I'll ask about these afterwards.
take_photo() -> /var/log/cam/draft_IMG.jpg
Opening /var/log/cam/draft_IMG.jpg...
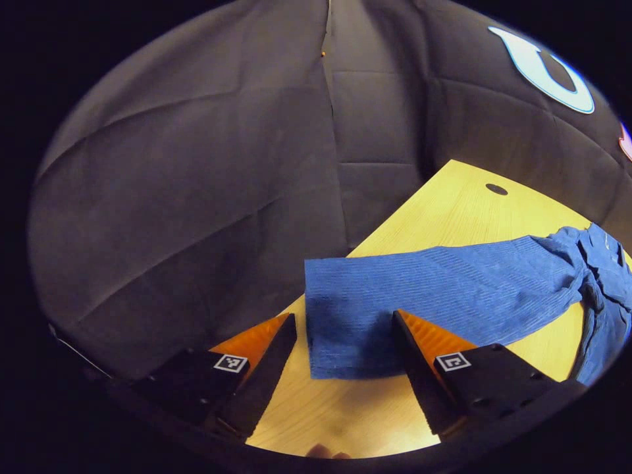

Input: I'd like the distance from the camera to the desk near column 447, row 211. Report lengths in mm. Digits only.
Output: 267
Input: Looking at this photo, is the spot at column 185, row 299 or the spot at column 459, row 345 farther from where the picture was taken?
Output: spot at column 185, row 299
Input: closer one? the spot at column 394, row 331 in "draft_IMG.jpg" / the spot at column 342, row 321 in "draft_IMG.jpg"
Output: spot at column 394, row 331 in "draft_IMG.jpg"
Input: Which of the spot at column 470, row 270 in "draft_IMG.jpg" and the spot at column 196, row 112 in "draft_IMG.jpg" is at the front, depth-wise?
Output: spot at column 470, row 270 in "draft_IMG.jpg"
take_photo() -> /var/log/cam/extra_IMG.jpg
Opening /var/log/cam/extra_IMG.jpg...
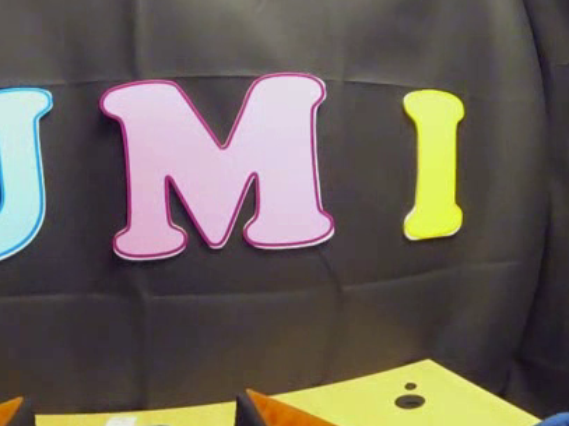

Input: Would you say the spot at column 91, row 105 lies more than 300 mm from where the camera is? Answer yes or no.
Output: yes
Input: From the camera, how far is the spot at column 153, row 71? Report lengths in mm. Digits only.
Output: 647
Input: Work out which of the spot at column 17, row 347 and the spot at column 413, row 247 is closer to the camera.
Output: spot at column 17, row 347
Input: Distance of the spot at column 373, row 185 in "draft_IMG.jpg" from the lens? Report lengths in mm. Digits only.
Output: 664
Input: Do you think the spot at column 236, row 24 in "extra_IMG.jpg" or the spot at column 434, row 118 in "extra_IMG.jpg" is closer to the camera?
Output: spot at column 236, row 24 in "extra_IMG.jpg"
